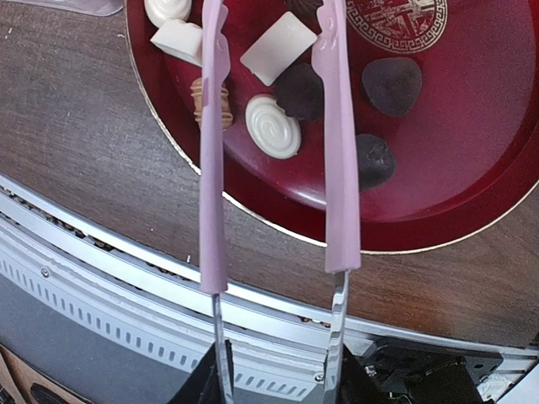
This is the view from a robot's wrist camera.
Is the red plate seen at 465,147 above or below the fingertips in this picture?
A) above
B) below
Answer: A) above
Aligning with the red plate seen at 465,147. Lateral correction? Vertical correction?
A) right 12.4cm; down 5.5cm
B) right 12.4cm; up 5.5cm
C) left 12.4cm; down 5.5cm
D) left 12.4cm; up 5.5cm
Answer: B) right 12.4cm; up 5.5cm
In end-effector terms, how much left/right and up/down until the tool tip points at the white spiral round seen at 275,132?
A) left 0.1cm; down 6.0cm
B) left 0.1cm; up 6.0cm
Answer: B) left 0.1cm; up 6.0cm
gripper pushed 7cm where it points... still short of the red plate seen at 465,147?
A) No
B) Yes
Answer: B) Yes
